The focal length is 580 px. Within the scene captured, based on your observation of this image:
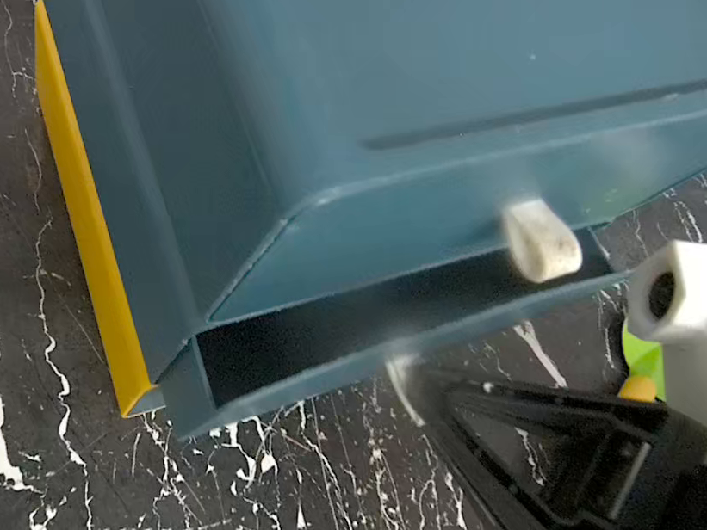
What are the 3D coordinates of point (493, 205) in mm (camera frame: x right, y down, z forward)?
(34, -14, 174)

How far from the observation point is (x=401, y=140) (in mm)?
132

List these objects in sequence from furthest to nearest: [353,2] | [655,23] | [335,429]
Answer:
[335,429], [655,23], [353,2]

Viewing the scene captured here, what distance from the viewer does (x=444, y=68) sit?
0.483 ft

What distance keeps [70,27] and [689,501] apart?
0.887 ft

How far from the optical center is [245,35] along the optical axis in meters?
0.13

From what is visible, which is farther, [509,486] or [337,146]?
[509,486]

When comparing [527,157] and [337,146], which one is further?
[527,157]

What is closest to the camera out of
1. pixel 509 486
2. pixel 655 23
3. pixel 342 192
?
pixel 342 192

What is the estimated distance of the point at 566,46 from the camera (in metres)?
0.17

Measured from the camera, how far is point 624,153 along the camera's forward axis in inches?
7.21

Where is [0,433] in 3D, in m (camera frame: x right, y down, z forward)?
(-0.174, 0.079, 0.250)

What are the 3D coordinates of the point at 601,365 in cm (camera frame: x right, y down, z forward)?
(16.0, 6.7, 46.7)

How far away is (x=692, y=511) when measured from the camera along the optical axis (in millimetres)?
215

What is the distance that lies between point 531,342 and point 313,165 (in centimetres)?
35.4

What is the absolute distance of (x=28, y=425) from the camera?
258 mm

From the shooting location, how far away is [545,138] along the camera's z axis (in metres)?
0.15

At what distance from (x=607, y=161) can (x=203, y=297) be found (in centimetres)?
11.2

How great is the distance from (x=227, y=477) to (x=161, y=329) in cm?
14.1

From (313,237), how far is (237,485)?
21.1 cm

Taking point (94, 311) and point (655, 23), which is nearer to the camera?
point (655, 23)

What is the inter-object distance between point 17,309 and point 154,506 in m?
0.12

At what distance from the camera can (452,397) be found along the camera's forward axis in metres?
0.26
